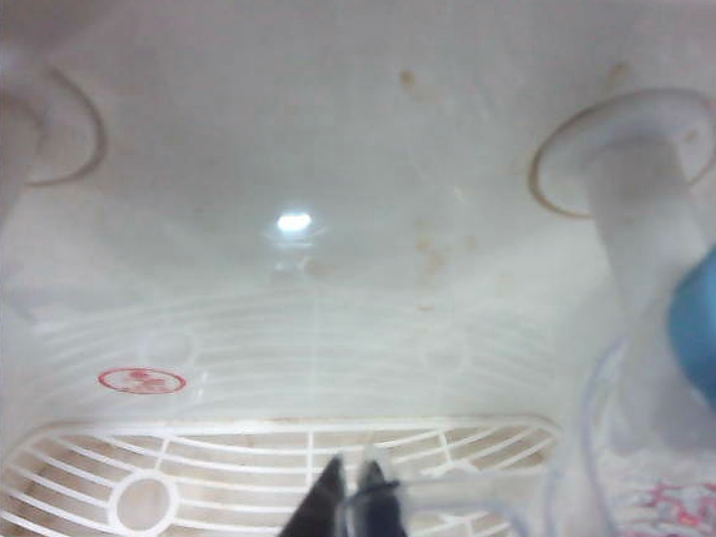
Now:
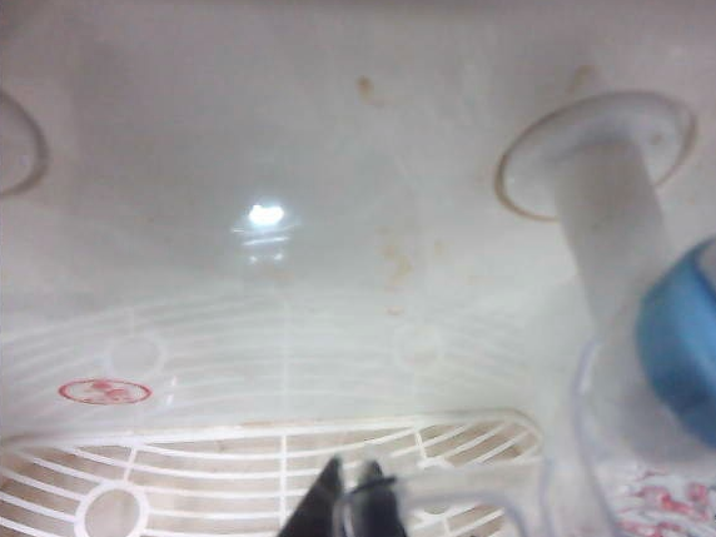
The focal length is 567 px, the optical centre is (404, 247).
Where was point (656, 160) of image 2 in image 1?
[690, 159]
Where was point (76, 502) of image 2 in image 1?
[110, 489]
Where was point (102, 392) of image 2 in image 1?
[139, 381]
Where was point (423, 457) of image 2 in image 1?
[447, 459]
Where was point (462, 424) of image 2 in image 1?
[487, 428]
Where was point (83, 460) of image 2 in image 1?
[116, 448]
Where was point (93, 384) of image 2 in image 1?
[131, 373]
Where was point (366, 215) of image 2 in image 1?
[400, 209]
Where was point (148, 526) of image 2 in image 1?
[177, 515]
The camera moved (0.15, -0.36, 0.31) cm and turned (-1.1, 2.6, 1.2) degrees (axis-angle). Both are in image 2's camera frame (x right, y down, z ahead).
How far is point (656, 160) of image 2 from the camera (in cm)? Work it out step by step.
In image 1: (690, 159)
Lens distortion: small
With the camera's turn undone = (690, 159) rotated by (1.1, -2.6, -1.2) degrees = (657, 144)
Shift in y = 144 - 160 = -16 px
Pixels from centre = 144 - 247 = -103 px
Depth = (focal length · move down - pixels from centre · move ahead) / shift = (567 · (-0.36) - (-103) · 0.31) / (-16) = (-204.12 - (-31.93)) / (-16) = -172.19 / (-16) = 10.8 cm
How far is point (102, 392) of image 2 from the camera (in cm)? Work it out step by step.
In image 1: (139, 381)
Lens distortion: small
With the camera's turn undone = (139, 381) rotated by (1.1, -2.6, -1.2) degrees = (111, 378)
Shift in y = 378 - 392 = -14 px
Pixels from centre = 378 - 247 = 131 px
Depth = (focal length · move down - pixels from centre · move ahead) / shift = (567 · (-0.36) - 131 · 0.31) / (-14) = (-204.12 - 40.61) / (-14) = -244.73 / (-14) = 17.5 cm
